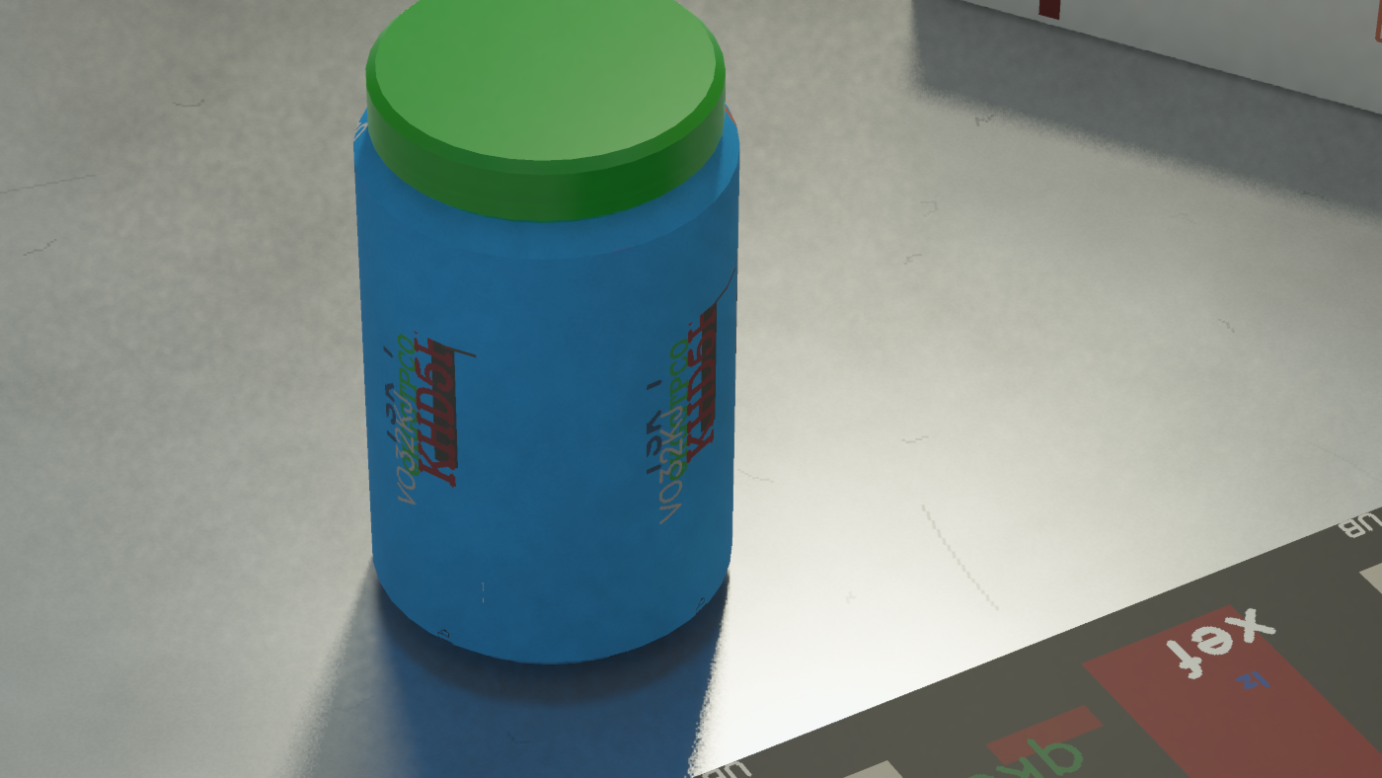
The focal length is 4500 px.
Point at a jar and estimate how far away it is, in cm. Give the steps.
Pixel: (549, 321)
Edges: (362, 332), (735, 332)
Size in the image = 735 − 362 = 373 px
Real size ≈ 7.6 cm
Depth = focal length × real size ÷ size in the image = 4500 × 7.6 ÷ 373 = 91.7 cm
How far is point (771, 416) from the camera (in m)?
1.018
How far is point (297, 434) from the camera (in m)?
1.012
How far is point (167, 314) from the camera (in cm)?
104.6
